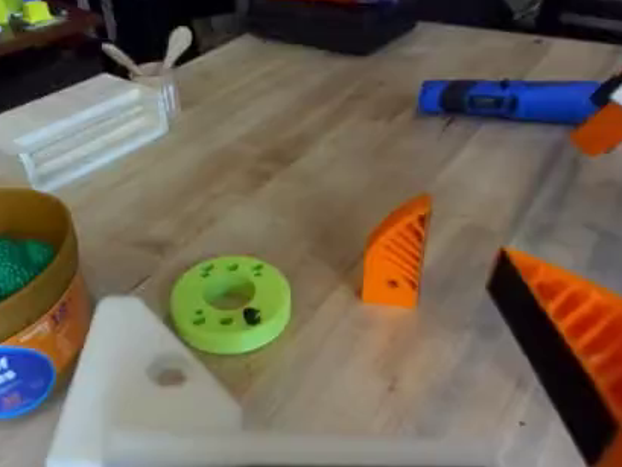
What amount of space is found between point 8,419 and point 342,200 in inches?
13.22

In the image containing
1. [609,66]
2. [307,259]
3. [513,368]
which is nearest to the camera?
[513,368]

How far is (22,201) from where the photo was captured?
0.371m

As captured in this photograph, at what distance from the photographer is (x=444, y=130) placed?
2.122 ft

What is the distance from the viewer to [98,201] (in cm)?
53.8

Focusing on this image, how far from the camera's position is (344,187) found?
55.1cm

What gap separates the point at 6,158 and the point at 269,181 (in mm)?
274

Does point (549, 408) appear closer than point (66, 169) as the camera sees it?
Yes

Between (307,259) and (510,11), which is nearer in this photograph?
(307,259)

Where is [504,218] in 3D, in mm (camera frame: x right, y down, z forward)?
(166, -13, 510)

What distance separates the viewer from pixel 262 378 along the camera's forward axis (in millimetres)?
364

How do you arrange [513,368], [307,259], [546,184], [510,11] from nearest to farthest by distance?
[513,368] → [307,259] → [546,184] → [510,11]

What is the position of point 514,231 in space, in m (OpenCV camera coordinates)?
(0.169, -0.001, 0.493)

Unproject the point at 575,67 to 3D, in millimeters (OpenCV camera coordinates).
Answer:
(345, -219, 786)

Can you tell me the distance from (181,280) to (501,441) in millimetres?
235

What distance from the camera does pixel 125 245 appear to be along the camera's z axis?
0.477m

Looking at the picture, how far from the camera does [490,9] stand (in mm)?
1808

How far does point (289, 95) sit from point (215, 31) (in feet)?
5.659

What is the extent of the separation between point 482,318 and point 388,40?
592 mm

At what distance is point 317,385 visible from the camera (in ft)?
1.183

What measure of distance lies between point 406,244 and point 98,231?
28.2cm

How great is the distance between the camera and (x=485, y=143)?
622mm

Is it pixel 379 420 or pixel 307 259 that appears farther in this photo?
pixel 307 259
